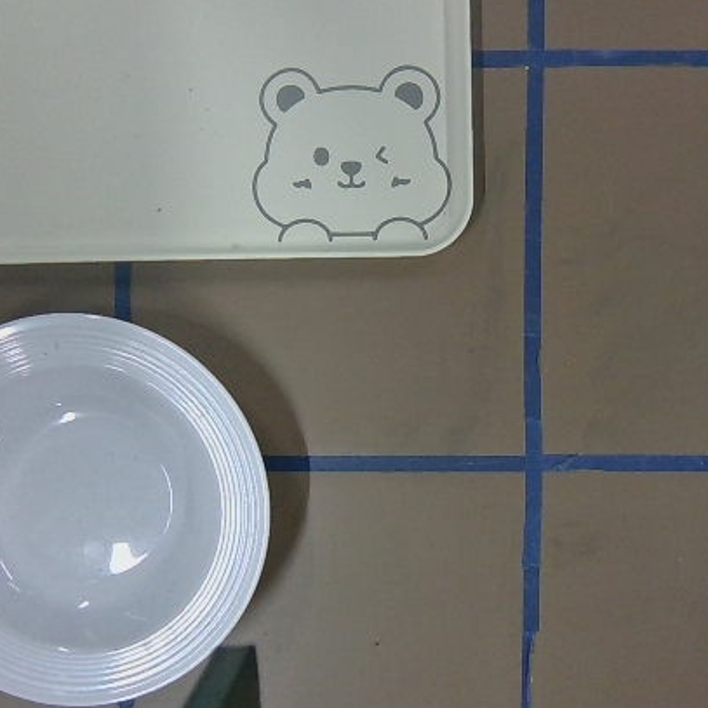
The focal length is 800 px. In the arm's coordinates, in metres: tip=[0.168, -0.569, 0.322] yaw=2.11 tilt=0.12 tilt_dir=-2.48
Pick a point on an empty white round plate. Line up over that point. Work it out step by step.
Empty white round plate: at (72, 507)
Where the gripper would land: (471, 475)
Gap right in the picture: about -0.239 m
Gap up in the picture: about -0.016 m
Picture right, in the arm's axes = (cos(yaw), sin(yaw)) = (cos(2.11), sin(2.11)) = (-0.513, 0.858)
Picture up, in the arm's axes = (-sin(yaw), cos(yaw)) = (-0.858, -0.513)
Move = gap right * picture right + gap up * picture up = -0.239 * (-0.513, 0.858) + (-0.016) * (-0.858, -0.513) = (0.136, -0.197) m
Goal = tip + move = (0.168, -0.569) + (0.136, -0.197) = (0.304, -0.766) m
Length of the move = sqrt(0.136^2 + (-0.197)^2) = 0.239 m
Lined up before the move (within 0.02 m)? 0.239 >= 0.02, so no
